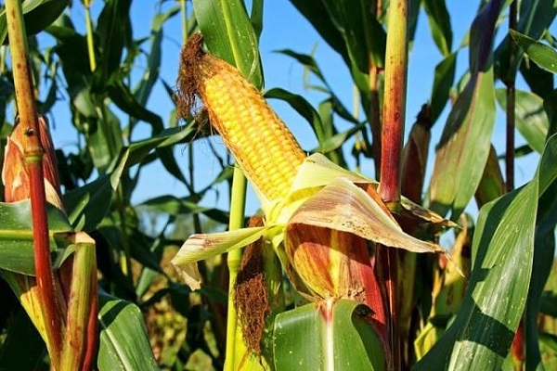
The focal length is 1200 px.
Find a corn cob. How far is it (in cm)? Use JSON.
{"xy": [240, 119], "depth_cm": 88.2}
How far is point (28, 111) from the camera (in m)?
0.818
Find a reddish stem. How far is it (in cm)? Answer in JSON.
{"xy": [45, 261], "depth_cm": 83.0}
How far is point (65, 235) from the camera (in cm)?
89.6
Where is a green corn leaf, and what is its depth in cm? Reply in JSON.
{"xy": [463, 148], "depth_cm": 108.6}
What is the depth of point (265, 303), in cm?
90.0
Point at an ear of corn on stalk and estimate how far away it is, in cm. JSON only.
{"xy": [291, 193], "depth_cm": 84.4}
